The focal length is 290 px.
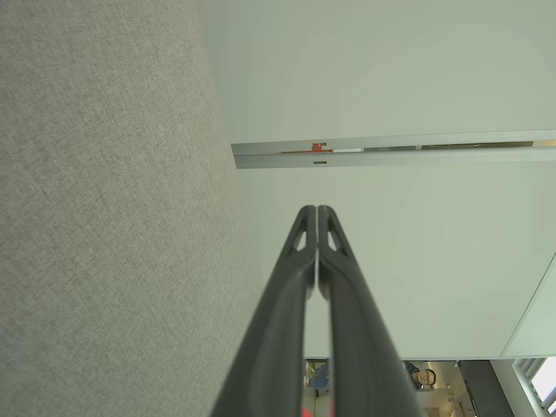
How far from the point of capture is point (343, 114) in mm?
673

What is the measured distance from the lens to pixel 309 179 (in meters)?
0.784

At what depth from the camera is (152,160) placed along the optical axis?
23.9 cm

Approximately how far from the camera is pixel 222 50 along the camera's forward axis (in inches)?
25.02

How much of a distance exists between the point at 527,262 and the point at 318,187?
69.9 centimetres

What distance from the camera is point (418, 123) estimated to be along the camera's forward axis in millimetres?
652

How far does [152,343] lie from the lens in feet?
0.781

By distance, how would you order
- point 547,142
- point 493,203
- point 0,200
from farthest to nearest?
point 493,203
point 547,142
point 0,200

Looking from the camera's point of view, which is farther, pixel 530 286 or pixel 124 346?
pixel 530 286

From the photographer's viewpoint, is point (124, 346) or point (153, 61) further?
point (153, 61)

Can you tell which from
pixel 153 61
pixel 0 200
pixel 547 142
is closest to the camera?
pixel 0 200

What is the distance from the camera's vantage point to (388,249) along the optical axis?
861 mm

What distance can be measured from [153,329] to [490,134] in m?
0.777

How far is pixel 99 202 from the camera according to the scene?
18.9 centimetres

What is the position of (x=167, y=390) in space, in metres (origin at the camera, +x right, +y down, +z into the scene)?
(-0.095, 0.159, 0.257)

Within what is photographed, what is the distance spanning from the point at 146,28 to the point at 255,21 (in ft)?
1.456

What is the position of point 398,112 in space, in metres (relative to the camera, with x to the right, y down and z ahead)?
(0.293, -0.234, 0.647)

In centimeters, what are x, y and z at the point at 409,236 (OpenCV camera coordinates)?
(40.0, 8.5, 82.0)

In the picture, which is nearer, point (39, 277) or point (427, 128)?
point (39, 277)

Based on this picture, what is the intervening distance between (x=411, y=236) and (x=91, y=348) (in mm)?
820

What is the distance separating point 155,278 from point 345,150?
592 mm

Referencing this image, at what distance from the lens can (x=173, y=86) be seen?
0.272m

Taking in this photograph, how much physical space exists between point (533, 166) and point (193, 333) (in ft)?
2.748
